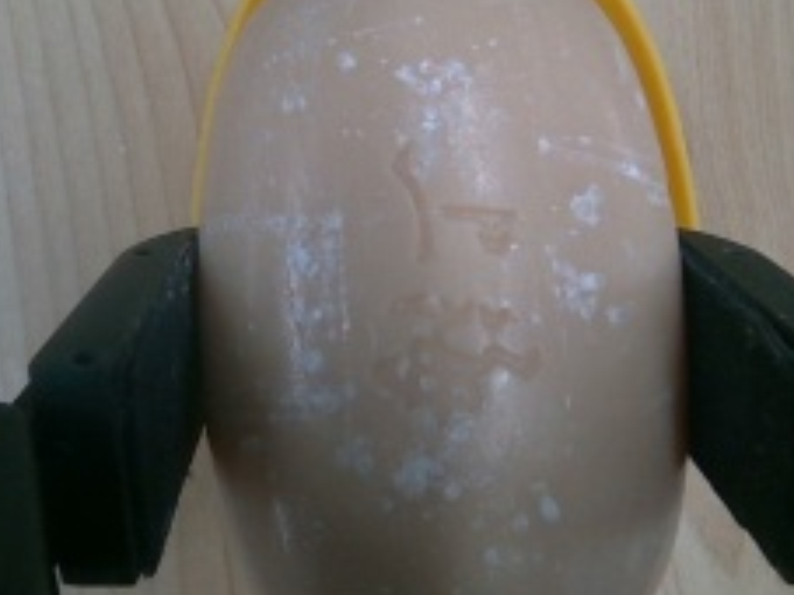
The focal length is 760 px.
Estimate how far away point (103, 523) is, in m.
0.07
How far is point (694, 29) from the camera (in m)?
0.17
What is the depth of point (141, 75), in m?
0.17
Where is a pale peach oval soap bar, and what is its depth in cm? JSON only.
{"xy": [442, 341], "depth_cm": 6.9}
